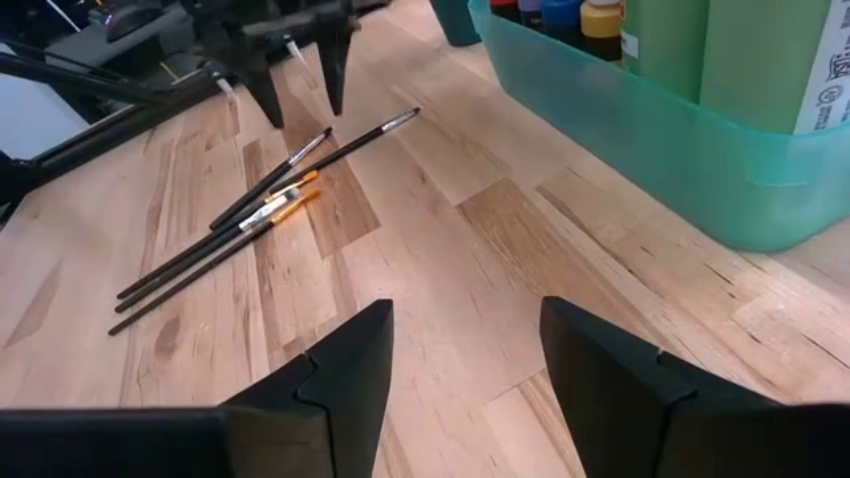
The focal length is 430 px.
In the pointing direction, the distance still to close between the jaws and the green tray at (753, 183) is 5.2 cm.
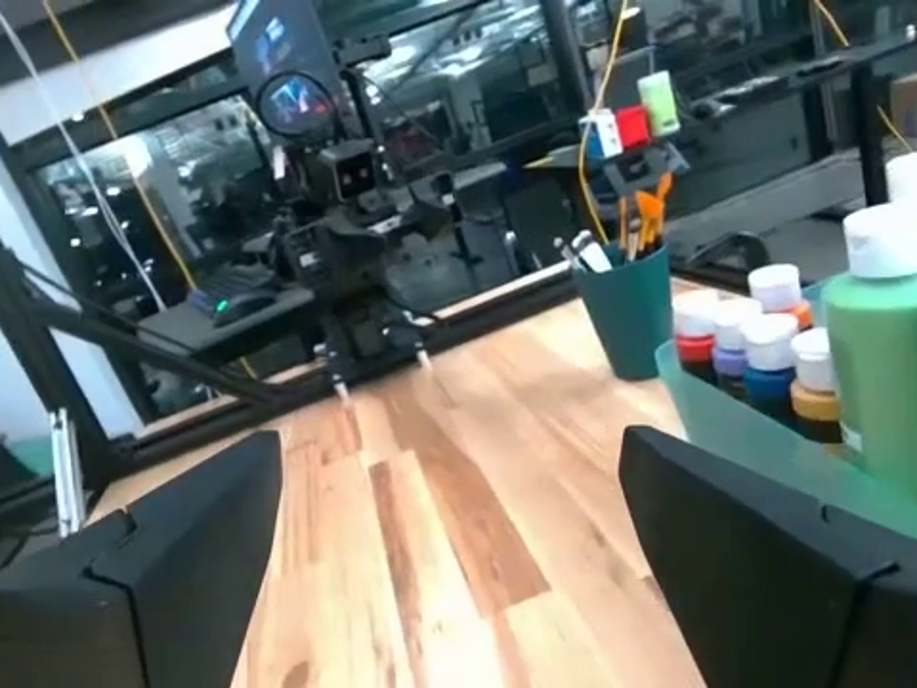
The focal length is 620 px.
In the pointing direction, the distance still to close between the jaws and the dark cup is 38.0 cm.
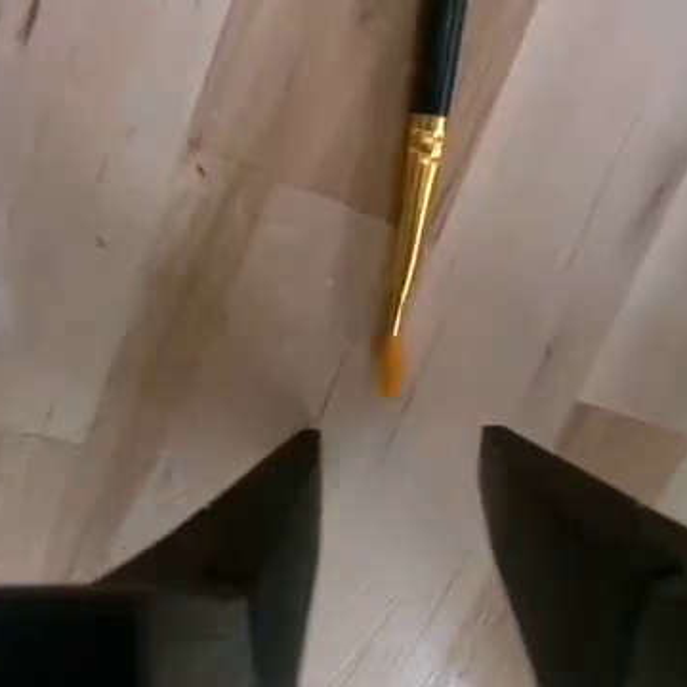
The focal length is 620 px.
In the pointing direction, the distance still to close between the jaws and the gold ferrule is 0.8 cm.
